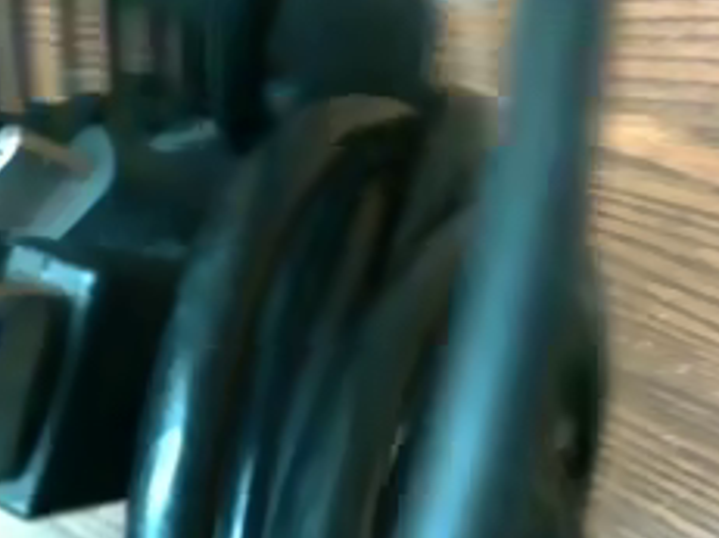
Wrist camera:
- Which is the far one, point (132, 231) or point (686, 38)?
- point (686, 38)
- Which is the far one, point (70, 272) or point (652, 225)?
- point (652, 225)
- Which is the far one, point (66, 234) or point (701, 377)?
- point (701, 377)
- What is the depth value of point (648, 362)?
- around 30.0 centimetres
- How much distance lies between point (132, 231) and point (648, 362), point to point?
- around 23.5 centimetres
